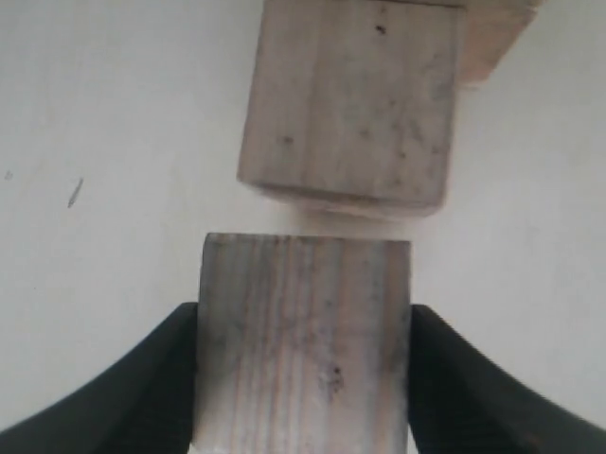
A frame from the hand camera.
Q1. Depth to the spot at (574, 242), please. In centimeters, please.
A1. About 18.0 cm.

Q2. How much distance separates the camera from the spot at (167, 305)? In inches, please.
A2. About 7.5 in.

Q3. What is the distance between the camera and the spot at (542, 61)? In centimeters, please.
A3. About 19.1 cm.

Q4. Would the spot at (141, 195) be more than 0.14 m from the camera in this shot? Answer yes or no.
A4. Yes.

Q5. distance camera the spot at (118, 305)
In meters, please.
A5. About 0.193 m.

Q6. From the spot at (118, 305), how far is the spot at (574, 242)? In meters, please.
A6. About 0.181 m.

